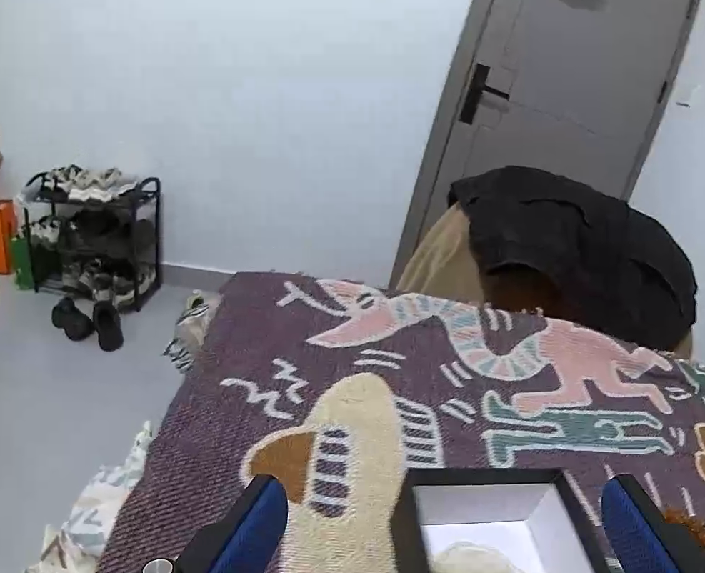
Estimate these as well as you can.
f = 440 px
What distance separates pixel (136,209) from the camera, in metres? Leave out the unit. 1.586
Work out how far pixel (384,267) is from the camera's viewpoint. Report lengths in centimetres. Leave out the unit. 183.2
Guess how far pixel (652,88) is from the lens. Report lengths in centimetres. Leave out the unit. 137.2
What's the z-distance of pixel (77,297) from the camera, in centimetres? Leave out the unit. 161.8
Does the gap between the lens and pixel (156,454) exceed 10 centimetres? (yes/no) Yes.
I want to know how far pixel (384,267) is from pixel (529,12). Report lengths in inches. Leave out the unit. 46.9
